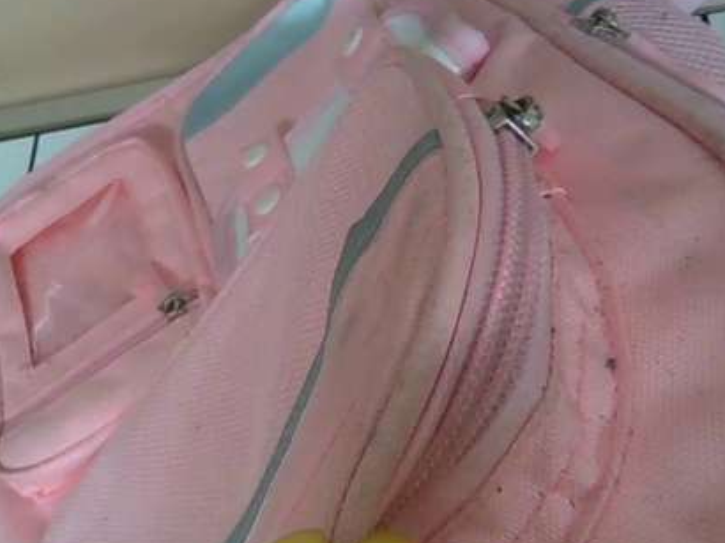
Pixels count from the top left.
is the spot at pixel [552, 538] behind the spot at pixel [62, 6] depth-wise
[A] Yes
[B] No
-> [B] No
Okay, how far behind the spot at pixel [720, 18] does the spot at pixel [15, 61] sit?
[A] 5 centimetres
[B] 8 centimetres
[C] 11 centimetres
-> [B] 8 centimetres
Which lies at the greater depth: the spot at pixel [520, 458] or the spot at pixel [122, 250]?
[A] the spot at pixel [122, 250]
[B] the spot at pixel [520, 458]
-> [A] the spot at pixel [122, 250]
